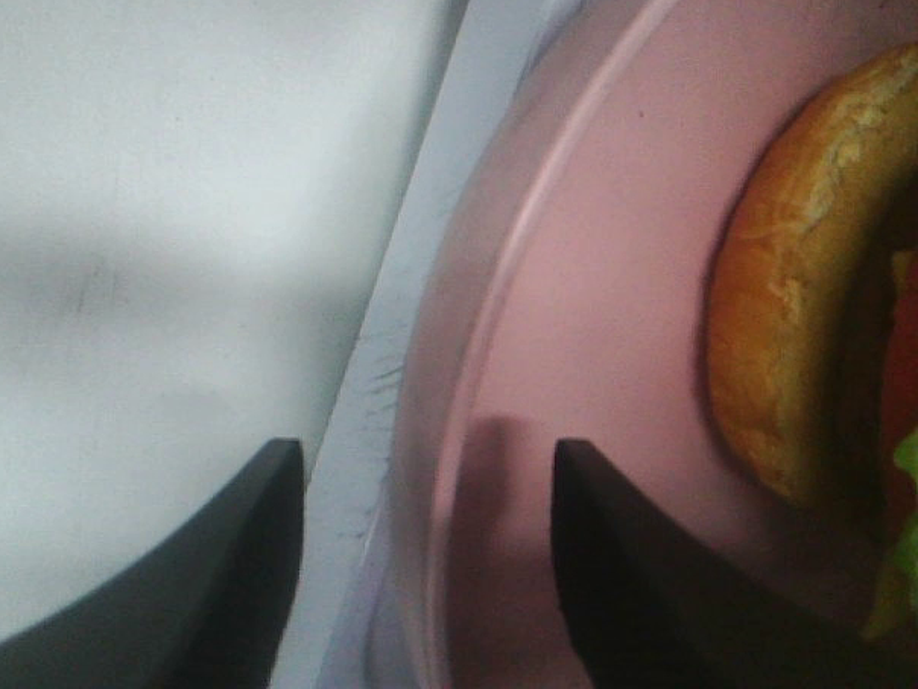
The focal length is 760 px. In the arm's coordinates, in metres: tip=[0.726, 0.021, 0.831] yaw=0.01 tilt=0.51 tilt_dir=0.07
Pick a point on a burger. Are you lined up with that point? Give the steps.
Burger: pixel (797, 295)
Where the gripper would land: (270, 329)
Offset right in the image ≈ 0.094 m
Offset up in the image ≈ 0.015 m
Image right, in the arm's axes = (cos(yaw), sin(yaw)) = (cos(0.01), sin(0.01)) = (1.000, 0.010)
Image up, in the arm's axes = (-sin(yaw), cos(yaw)) = (-0.010, 1.000)
Move = offset right × image right + offset up × image up = 0.094 × (1.000, 0.010) + 0.015 × (-0.010, 1.000) = (0.094, 0.016) m
Target = tip + move = (0.726, 0.021) + (0.094, 0.016) = (0.820, 0.037) m
Length of the move = √(0.094² + 0.016²) = 0.095 m
Lined up (within 0.02 m)? 0.095 ≥ 0.02, so no
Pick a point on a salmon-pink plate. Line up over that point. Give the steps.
Salmon-pink plate: pixel (599, 263)
Where the gripper would land: (270, 329)
Offset right in the image ≈ 0.055 m
Offset up in the image ≈ 0.022 m
Image right, in the arm's axes = (cos(yaw), sin(yaw)) = (cos(0.01), sin(0.01)) = (1.000, 0.010)
Image up, in the arm's axes = (-sin(yaw), cos(yaw)) = (-0.010, 1.000)
Move = offset right × image right + offset up × image up = 0.055 × (1.000, 0.010) + 0.022 × (-0.010, 1.000) = (0.055, 0.023) m
Target = tip + move = (0.726, 0.021) + (0.055, 0.023) = (0.781, 0.044) m
Length of the move = √(0.055² + 0.023²) = 0.060 m
Lined up before the move (within 0.02 m)? 0.060 ≥ 0.02, so no
